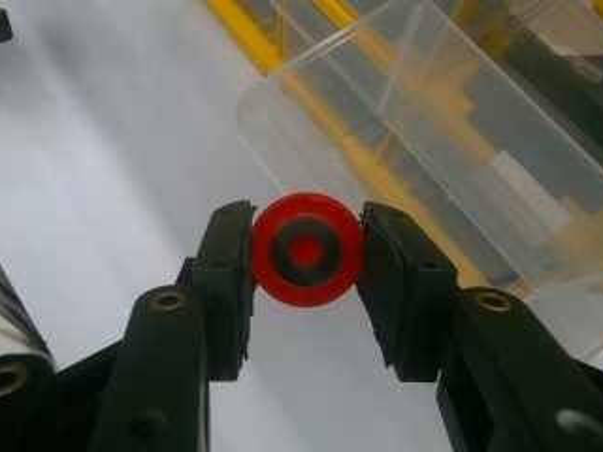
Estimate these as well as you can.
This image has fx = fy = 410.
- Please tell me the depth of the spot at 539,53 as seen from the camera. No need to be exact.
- Roughly 23 centimetres.
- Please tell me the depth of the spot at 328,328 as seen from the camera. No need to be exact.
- Roughly 30 centimetres.
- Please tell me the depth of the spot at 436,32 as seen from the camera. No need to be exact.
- Roughly 15 centimetres.
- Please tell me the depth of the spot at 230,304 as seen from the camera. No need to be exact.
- Roughly 8 centimetres.
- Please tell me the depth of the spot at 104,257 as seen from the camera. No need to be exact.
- Roughly 30 centimetres.
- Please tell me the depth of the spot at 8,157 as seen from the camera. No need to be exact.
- Roughly 32 centimetres.
